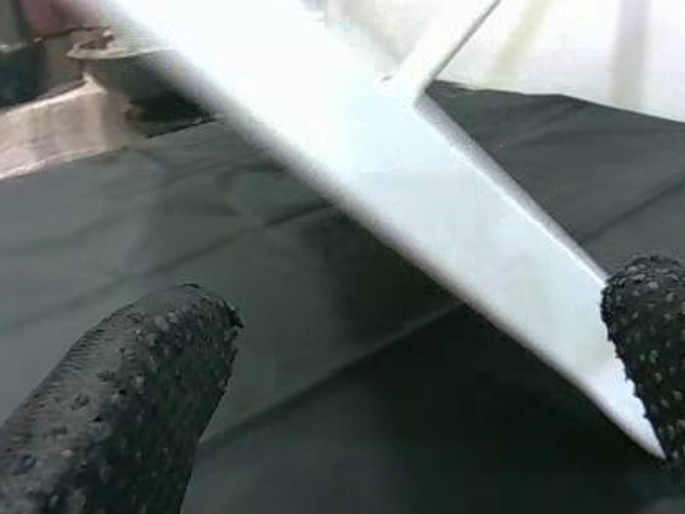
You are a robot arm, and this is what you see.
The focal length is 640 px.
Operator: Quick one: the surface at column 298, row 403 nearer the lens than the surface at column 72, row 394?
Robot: No.
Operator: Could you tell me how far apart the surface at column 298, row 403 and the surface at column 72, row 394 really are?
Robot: 26.3cm.
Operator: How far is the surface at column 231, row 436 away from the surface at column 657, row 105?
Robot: 60.7cm.
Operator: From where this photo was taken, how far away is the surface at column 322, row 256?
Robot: 47.6cm.
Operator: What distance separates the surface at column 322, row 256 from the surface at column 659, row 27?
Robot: 46.4cm.
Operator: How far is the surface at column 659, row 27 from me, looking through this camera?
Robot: 65.8cm.
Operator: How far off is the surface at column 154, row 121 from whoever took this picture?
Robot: 104.8cm.
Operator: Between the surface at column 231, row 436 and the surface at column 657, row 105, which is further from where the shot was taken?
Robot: The surface at column 657, row 105.
